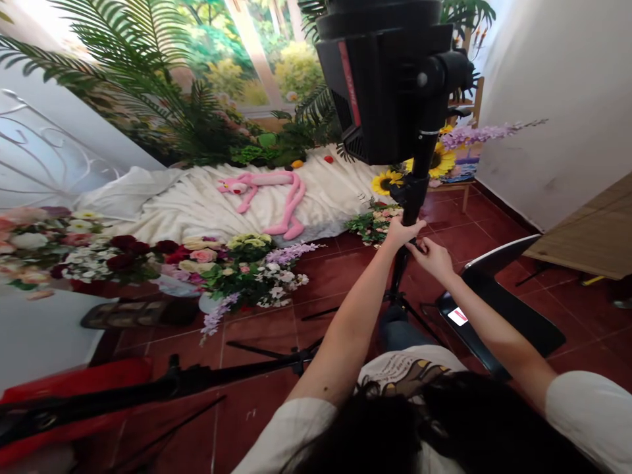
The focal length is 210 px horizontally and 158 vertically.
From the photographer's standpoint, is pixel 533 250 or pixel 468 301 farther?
pixel 533 250

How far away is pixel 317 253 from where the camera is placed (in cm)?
216.6

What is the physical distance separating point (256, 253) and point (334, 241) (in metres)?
0.776

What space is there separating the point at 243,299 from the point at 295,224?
72.7 centimetres

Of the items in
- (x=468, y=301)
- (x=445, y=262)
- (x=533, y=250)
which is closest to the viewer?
(x=468, y=301)

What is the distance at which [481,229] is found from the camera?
1.872m

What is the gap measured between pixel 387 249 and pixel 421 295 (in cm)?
150.3

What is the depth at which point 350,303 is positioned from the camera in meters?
0.322

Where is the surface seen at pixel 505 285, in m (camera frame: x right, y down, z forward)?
(1.582, 0.552, 1.409)

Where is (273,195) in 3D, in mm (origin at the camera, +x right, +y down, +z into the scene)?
(-332, -460, 1968)

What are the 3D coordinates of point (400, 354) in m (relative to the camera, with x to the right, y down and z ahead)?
(0.159, 0.300, 0.374)

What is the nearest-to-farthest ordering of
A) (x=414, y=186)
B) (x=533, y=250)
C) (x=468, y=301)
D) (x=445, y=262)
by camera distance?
(x=414, y=186)
(x=468, y=301)
(x=445, y=262)
(x=533, y=250)

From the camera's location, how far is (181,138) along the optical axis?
2816 millimetres

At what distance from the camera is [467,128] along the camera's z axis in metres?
0.728

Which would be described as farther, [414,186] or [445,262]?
[445,262]

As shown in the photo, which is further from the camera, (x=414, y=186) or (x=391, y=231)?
(x=391, y=231)

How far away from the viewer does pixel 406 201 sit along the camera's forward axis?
32.2 centimetres

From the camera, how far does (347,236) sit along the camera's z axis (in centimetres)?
197.5

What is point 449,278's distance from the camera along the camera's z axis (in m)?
0.360

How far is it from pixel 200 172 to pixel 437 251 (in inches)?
111.58

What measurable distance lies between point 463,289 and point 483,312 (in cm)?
5.9

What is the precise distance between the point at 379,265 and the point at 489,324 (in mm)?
233

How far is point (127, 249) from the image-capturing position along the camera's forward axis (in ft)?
4.153
